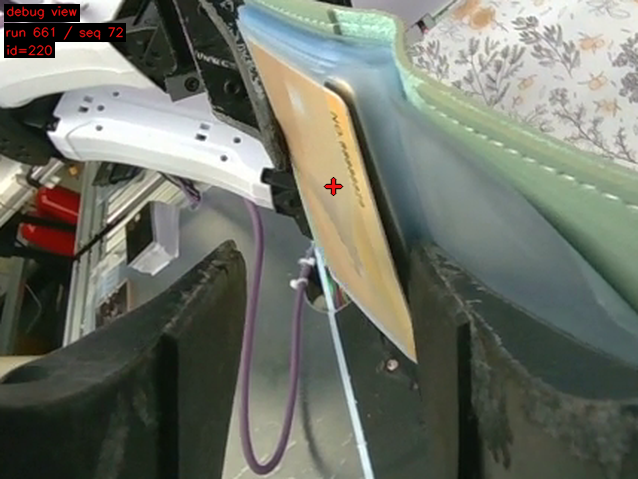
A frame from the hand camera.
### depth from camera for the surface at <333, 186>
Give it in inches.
That's 6 inches.

